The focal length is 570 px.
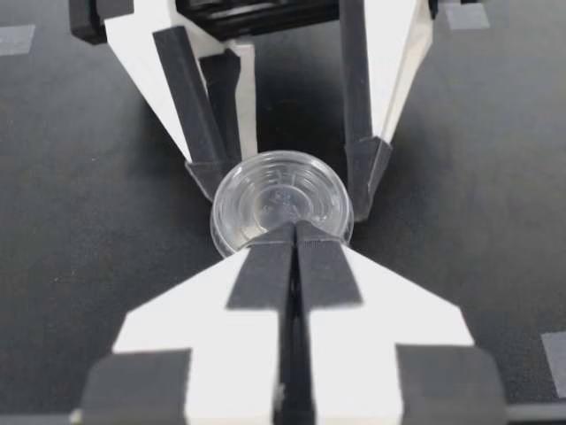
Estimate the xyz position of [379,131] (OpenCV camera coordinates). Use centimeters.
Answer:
(2.1, -2.1, 15.2)

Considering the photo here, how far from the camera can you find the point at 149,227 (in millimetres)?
212

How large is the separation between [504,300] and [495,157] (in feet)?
0.202

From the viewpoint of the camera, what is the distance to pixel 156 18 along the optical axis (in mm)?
167

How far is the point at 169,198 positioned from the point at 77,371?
0.070 meters

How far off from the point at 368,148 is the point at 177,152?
0.336 ft

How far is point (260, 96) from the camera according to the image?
0.244m

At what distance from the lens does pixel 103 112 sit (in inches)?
9.50

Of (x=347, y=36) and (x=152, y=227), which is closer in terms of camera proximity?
(x=347, y=36)

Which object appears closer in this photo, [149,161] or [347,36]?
[347,36]

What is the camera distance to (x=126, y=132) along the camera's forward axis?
0.236m

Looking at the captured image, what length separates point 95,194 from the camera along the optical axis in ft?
0.723

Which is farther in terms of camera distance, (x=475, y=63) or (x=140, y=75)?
(x=475, y=63)

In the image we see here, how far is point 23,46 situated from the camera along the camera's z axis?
0.262 metres

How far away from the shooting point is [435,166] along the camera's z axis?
224 mm

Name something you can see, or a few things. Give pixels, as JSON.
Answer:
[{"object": "cup", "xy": [281, 199]}]

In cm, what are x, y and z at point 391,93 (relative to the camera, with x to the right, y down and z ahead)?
(2.4, -3.1, 15.0)

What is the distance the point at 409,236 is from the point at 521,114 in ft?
0.256
